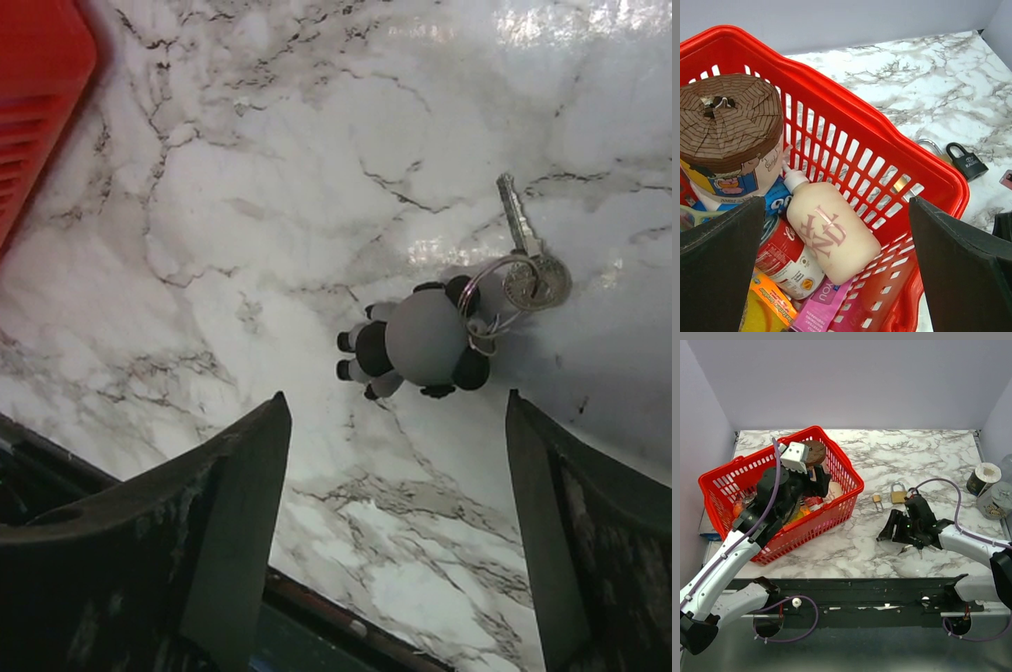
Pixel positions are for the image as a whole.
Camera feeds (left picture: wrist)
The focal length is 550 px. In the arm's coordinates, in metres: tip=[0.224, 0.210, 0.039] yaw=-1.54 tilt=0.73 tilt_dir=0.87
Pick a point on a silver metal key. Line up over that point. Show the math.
Silver metal key: pixel (514, 213)
Spot straight below the gripper: (446, 374)
Error right in the image ≈ 0.021 m
Error up in the image ≈ 0.051 m
Image right, in the arm's axes = (cos(yaw), sin(yaw)) = (cos(-1.54), sin(-1.54)) = (0.031, -1.000)
Image up, in the arm's axes = (-sin(yaw), cos(yaw)) = (1.000, 0.031)
Move = error right × image right + error up × image up = 0.021 × (0.031, -1.000) + 0.051 × (1.000, 0.031) = (0.052, -0.019) m
Goal = tip + move = (0.224, 0.210) + (0.052, -0.019) = (0.276, 0.191) m
Distance to move = √(0.052² + (-0.019)²) = 0.055 m
Lined up before moving (within 0.02 m)? 0.055 ≥ 0.02, so no
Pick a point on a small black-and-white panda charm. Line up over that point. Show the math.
Small black-and-white panda charm: pixel (426, 336)
Spot straight below the gripper: (446, 374)
Error right in the image ≈ 0.008 m (measured parallel to the ground, though from here the point appears left of the landing spot)
Error up in the image ≈ 0.023 m
Image right, in the arm's axes = (cos(yaw), sin(yaw)) = (cos(-1.54), sin(-1.54)) = (0.031, -1.000)
Image up, in the arm's axes = (-sin(yaw), cos(yaw)) = (1.000, 0.031)
Move = error right × image right + error up × image up = 0.008 × (0.031, -1.000) + 0.023 × (1.000, 0.031) = (0.023, -0.007) m
Goal = tip + move = (0.224, 0.210) + (0.023, -0.007) = (0.247, 0.203) m
Distance to move = √(0.023² + (-0.007)²) = 0.024 m
Lined up before moving (within 0.02 m)? 0.024 ≥ 0.02, so no
